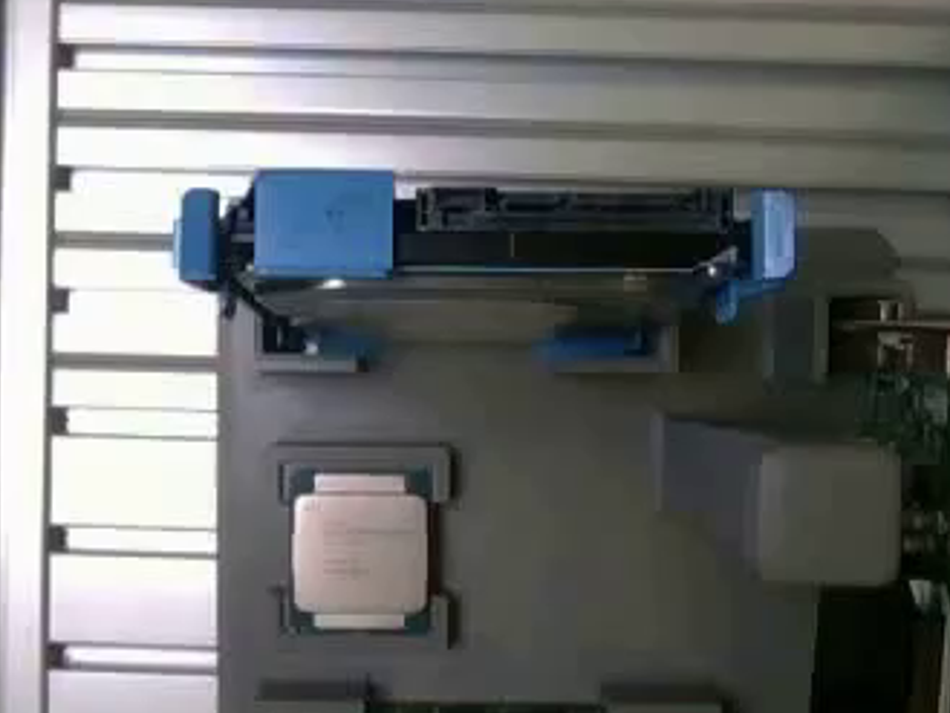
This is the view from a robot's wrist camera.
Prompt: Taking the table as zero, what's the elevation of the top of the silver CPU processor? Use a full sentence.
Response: The top of the silver CPU processor is 18 mm above the table.

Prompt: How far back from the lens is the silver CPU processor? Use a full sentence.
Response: The silver CPU processor has a depth from the camera of 358 mm.

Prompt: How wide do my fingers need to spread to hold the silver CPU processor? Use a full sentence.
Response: The width across the silver CPU processor works out to 43 mm.

